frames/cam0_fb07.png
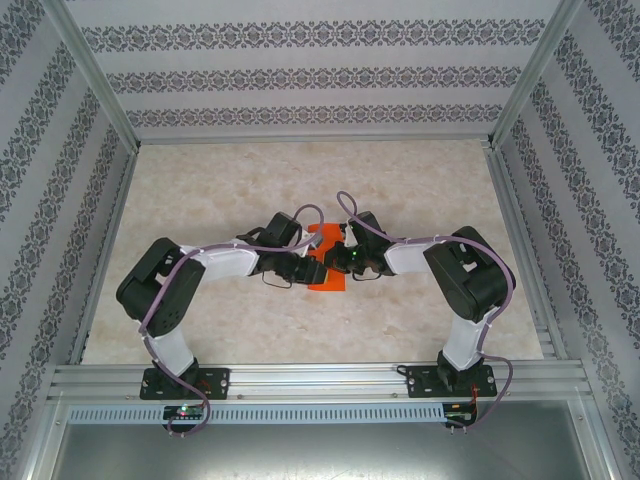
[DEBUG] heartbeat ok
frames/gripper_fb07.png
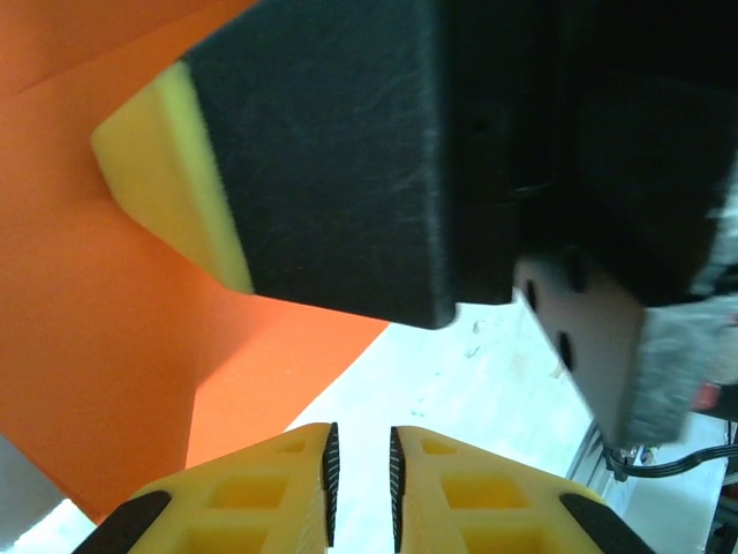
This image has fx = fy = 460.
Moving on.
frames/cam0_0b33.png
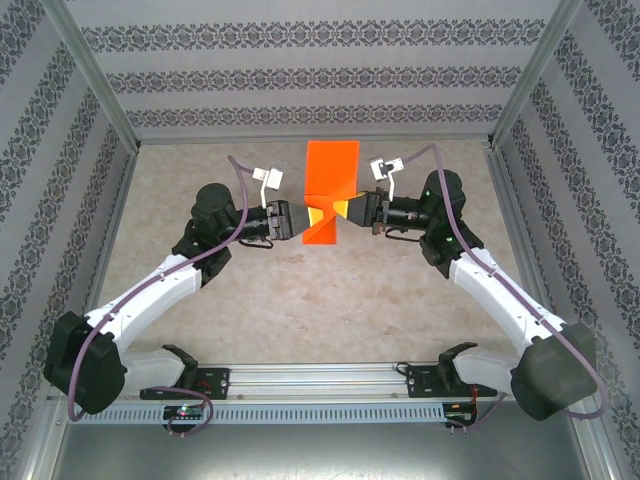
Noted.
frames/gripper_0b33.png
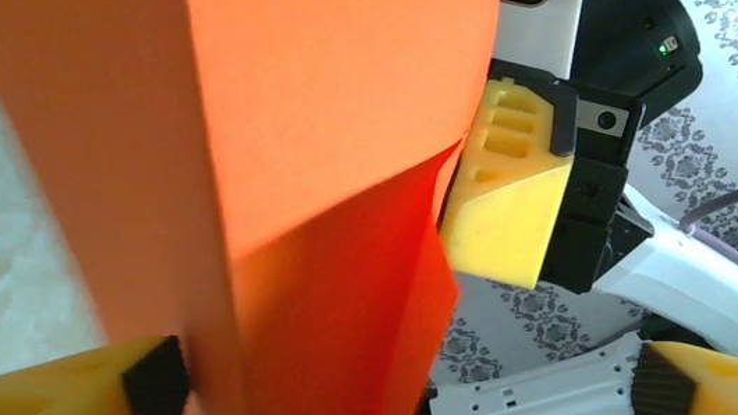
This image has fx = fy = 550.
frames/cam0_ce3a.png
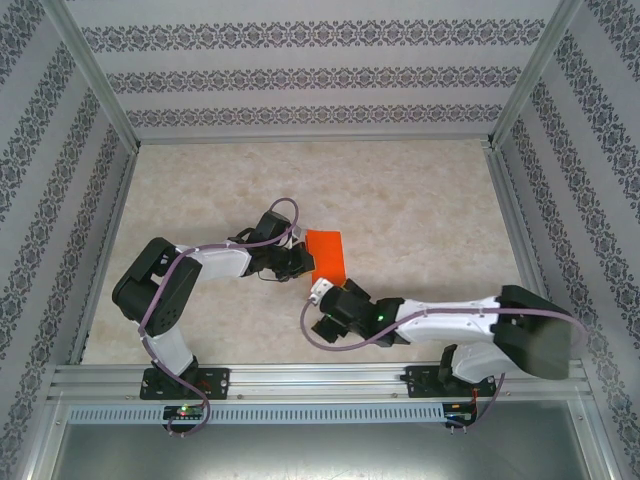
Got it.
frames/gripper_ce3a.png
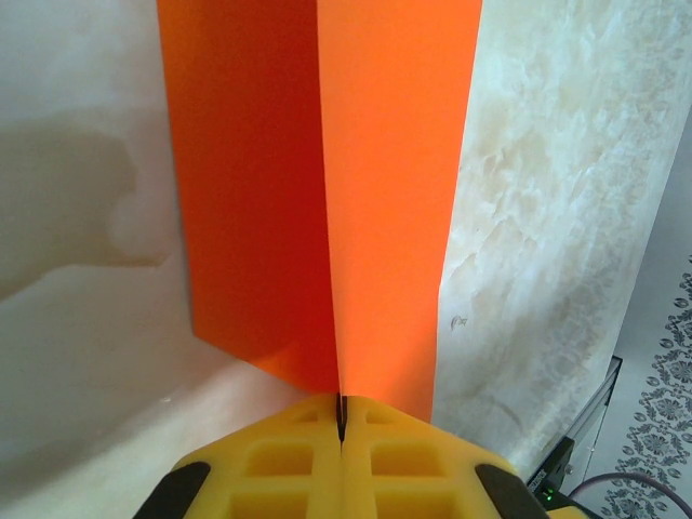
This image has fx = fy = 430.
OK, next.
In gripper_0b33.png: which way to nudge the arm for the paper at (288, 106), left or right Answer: My answer: left.
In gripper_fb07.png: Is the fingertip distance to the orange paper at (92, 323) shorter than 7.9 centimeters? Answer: Yes.
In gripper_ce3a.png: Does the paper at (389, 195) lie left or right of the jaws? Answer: I'd say right.
